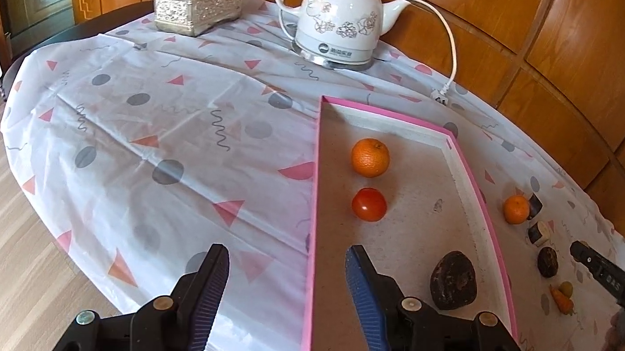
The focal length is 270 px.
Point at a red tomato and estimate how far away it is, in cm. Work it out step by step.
Pixel: (369, 204)
Opposite edges: (357, 217), (381, 193)
Size in pixels = √((381 - 357)² + (217 - 193)²) = 34 px
True size ≈ 2.8 cm
Distance = focal length · true size / size in pixels = 270 · 2.8 / 34 = 22.2 cm
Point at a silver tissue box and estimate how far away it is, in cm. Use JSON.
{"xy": [198, 1], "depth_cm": 39.6}
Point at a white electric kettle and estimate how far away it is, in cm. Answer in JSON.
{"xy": [339, 20], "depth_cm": 36.3}
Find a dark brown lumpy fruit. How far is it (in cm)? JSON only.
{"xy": [454, 280], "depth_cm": 17.1}
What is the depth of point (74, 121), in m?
0.25
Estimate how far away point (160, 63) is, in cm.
35.8
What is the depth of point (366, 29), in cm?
37.4
